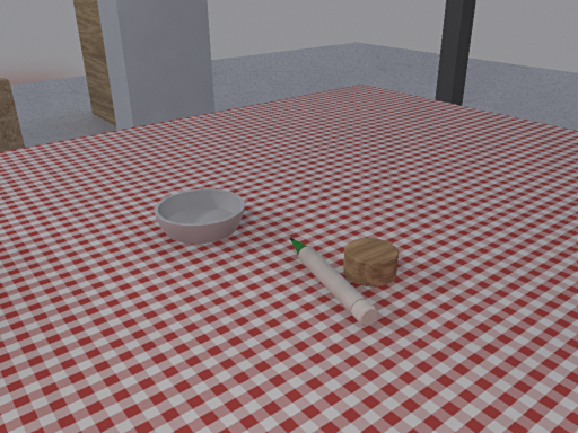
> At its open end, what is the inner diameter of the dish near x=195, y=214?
0.081 m
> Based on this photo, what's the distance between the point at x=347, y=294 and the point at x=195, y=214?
0.213 m
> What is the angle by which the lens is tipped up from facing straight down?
65 deg
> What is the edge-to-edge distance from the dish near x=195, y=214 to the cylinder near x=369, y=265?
0.114 m
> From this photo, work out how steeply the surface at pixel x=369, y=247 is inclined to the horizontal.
0 deg
